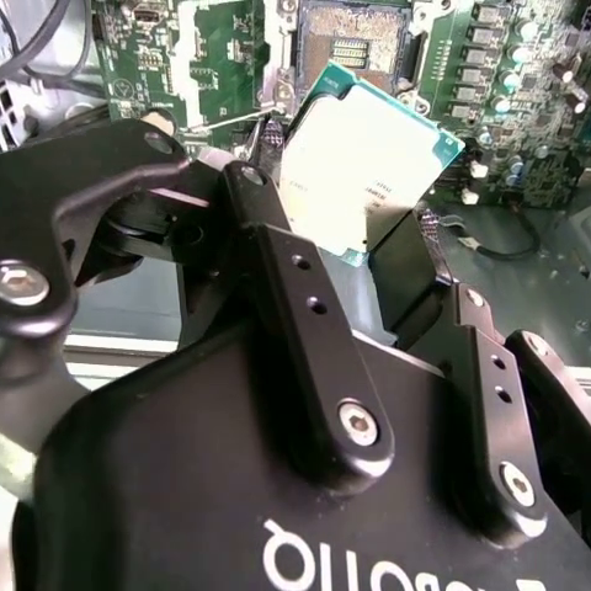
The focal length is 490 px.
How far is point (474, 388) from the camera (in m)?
0.091
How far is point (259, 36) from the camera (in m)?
0.266
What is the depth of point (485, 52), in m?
0.263
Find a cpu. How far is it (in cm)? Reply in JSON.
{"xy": [363, 164], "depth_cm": 14.3}
